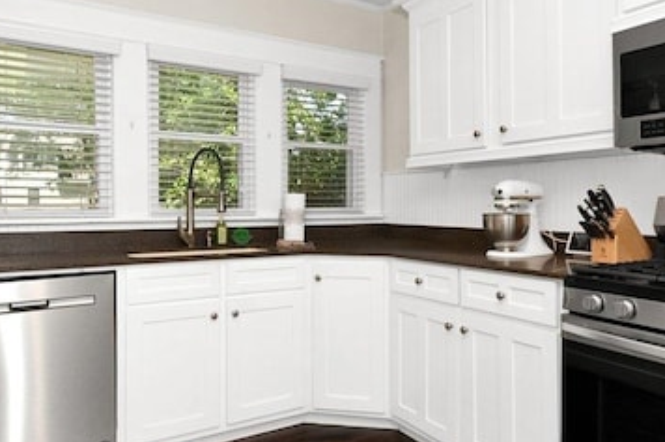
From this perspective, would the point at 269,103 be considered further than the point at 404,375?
Yes

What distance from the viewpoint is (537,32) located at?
252 cm

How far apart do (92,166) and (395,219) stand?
1921mm

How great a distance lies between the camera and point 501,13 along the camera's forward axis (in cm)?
269

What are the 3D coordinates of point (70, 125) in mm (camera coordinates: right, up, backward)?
(-1356, 500, -3170)

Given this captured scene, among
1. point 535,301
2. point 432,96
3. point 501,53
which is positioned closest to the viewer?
point 535,301

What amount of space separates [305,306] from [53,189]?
1.44m

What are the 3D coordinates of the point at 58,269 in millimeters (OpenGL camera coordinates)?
(-1127, -198, -2549)

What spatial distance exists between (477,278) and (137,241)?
6.14 ft

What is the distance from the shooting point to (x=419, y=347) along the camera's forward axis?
2.85 meters

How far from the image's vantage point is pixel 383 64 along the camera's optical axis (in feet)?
13.6

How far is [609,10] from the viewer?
2.22m

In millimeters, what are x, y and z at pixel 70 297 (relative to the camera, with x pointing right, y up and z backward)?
(-1094, -318, -2582)

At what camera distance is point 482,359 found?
2.45 meters

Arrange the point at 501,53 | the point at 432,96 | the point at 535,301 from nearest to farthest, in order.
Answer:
1. the point at 535,301
2. the point at 501,53
3. the point at 432,96

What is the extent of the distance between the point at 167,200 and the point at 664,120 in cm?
257

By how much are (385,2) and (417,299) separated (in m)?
2.20

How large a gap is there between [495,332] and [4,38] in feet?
8.85

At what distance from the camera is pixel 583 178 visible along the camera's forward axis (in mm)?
2729

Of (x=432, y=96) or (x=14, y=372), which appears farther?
(x=432, y=96)

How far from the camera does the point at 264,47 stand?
12.1 ft

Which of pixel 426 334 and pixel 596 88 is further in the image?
pixel 426 334

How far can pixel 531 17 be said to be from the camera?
100.0 inches
